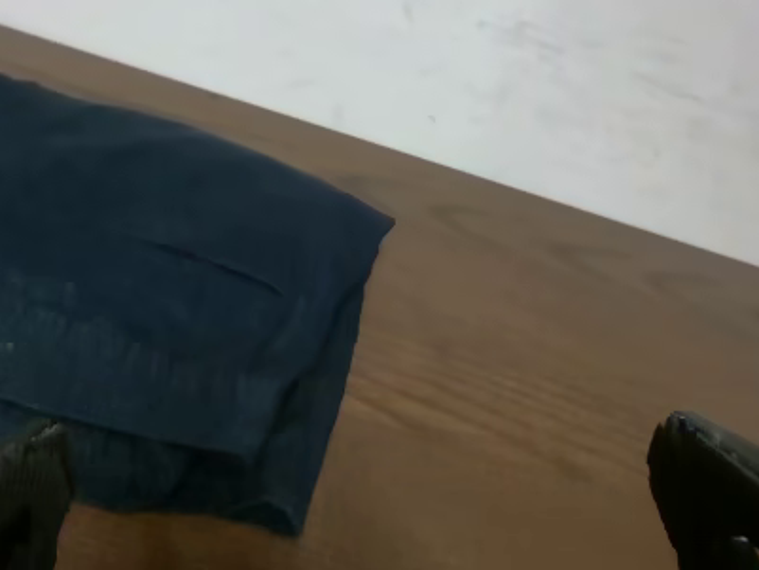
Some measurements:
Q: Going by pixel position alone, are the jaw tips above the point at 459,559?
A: yes
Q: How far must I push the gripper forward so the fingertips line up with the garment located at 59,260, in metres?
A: 0.177 metres
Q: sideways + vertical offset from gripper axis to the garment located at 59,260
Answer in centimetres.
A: 14.0 centimetres to the left, 6.4 centimetres down
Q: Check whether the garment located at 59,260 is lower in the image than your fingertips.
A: no
